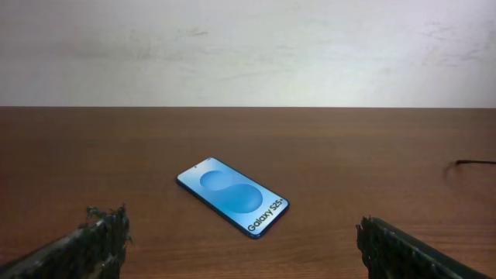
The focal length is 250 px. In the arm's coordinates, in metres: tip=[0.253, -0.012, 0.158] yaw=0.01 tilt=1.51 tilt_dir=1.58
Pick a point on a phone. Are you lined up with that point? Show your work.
Phone: at (243, 201)
Going straight down, the gripper lands: below the image
Offset right in the image ≈ -0.004 m
Offset up in the image ≈ 0.184 m
Image right, in the arm's axes = (cos(yaw), sin(yaw)) = (cos(0.01), sin(0.01)) = (1.000, 0.010)
Image up, in the arm's axes = (-sin(yaw), cos(yaw)) = (-0.010, 1.000)
Move = offset right * image right + offset up * image up = -0.004 * (1.000, 0.010) + 0.184 * (-0.010, 1.000) = (-0.006, 0.184) m
Target = tip + move = (0.253, -0.012) + (-0.006, 0.184) = (0.247, 0.172) m
Distance to move = sqrt((-0.006)^2 + 0.184^2) = 0.184 m
Lined up (within 0.02 m)? 0.184 >= 0.02, so no
